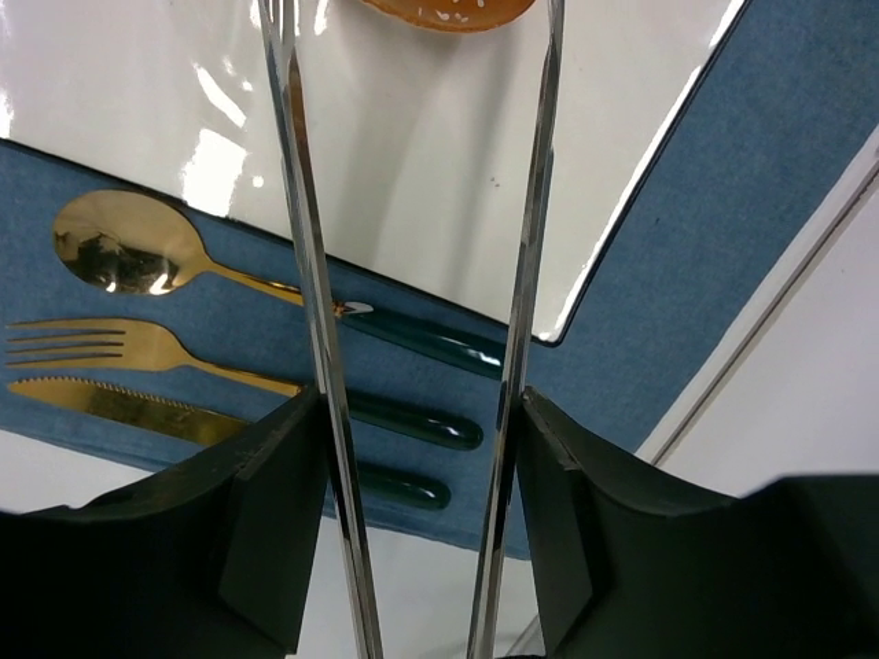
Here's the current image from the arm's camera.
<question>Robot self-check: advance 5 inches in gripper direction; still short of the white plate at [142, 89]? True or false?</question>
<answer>False</answer>
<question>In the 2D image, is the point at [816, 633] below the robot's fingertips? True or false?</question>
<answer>True</answer>
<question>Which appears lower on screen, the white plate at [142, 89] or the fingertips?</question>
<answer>The fingertips</answer>
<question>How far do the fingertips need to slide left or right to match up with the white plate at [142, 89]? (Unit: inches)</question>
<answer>left 3.4</answer>
